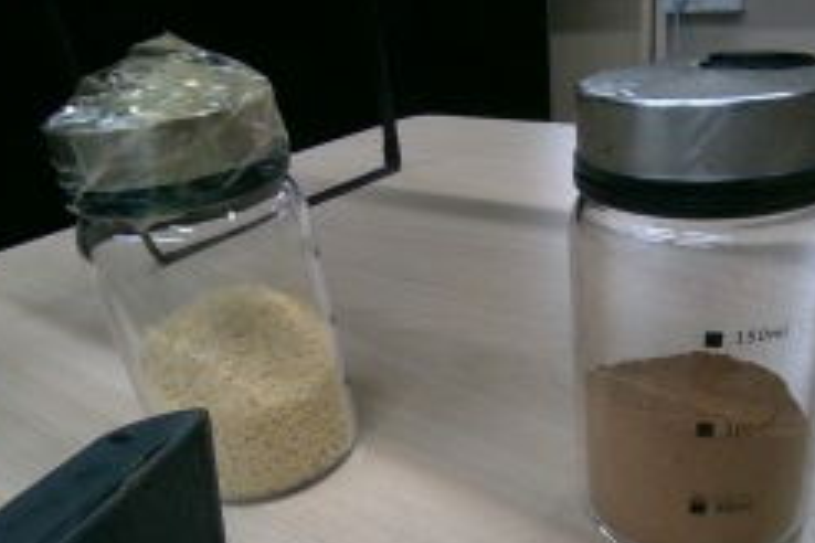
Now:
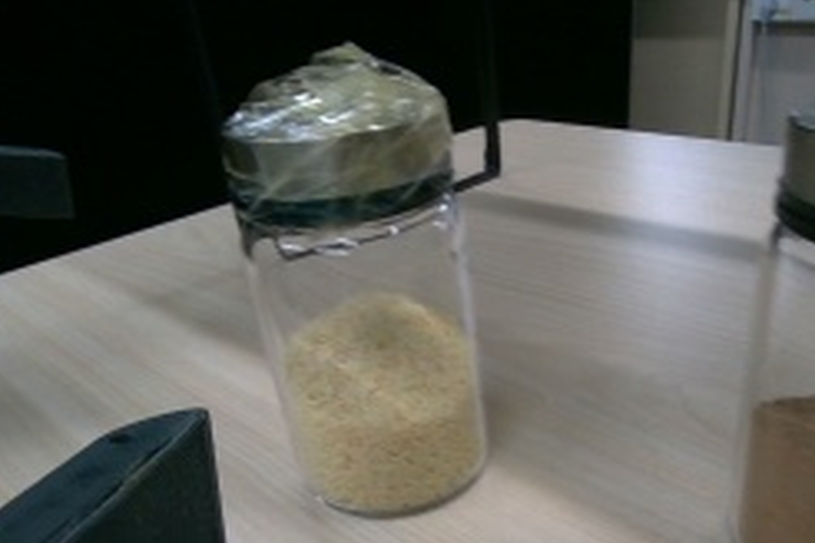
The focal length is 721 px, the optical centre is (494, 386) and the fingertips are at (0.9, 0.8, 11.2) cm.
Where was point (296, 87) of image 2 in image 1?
[119, 79]
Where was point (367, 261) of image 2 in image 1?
[202, 249]
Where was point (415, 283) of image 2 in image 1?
[261, 269]
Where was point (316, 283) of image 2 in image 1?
[162, 274]
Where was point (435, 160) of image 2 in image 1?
[260, 146]
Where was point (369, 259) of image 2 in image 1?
[204, 247]
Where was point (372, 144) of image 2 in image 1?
[187, 130]
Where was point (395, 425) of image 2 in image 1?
[250, 410]
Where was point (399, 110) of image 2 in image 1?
[214, 97]
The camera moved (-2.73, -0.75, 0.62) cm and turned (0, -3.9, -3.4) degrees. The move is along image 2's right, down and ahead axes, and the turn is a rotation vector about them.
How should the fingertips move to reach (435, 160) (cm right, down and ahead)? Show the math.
Same point in image 1: (260, 146)
Lens distortion: small
Without the rotation = (260, 146) rotated by (0, 3.9, 3.4) degrees = (327, 139)
Parallax in x = 327 - 435 = -108 px
Pixels from centre = 327 - 494 = -167 px
Depth = (focal length * move right - pixels from centre * move ahead) / parallax = (721 * (-2.73) - (-167) * 0.62) / (-108) = (-1968.33 - (-103.54)) / (-108) = -1864.79 / (-108) = 17.3 cm
Right of the camera = (x - centre x) * depth / focal length = (435 - 494) * 17.3 / 721 = -1.4 cm
Down from the camera = (y - centre y) * depth / focal length = (160 - 386) * 17.3 / 721 = -5.4 cm
Offset = (right, down, depth) - fingertips = (-1.4, -5.4, 17.3) - (0.9, 0.8, 11.2) = (-2.3, -6.2, 6.1) cm
Between the fingers? no
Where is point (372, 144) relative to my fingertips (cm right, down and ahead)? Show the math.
Same point in image 1: (187, 130)
Lens distortion: small
Without the rotation = (187, 130) rotated by (0, 3.9, 3.4) degrees = (259, 121)
Parallax in x = 259 - 372 = -113 px
Pixels from centre = 259 - 494 = -235 px
Depth = (focal length * move right - pixels from centre * move ahead) / parallax = (721 * (-2.73) - (-235) * 0.62) / (-113) = (-1968.33 - (-145.7)) / (-113) = -1822.63 / (-113) = 16.1 cm
Right of the camera = (x - centre x) * depth / focal length = (372 - 494) * 16.1 / 721 = -2.7 cm
Down from the camera = (y - centre y) * depth / focal length = (144 - 386) * 16.1 / 721 = -5.4 cm
Offset = (right, down, depth) - fingertips = (-2.7, -5.4, 16.1) - (0.9, 0.8, 11.2) = (-3.6, -6.2, 4.9) cm
Between the fingers? no
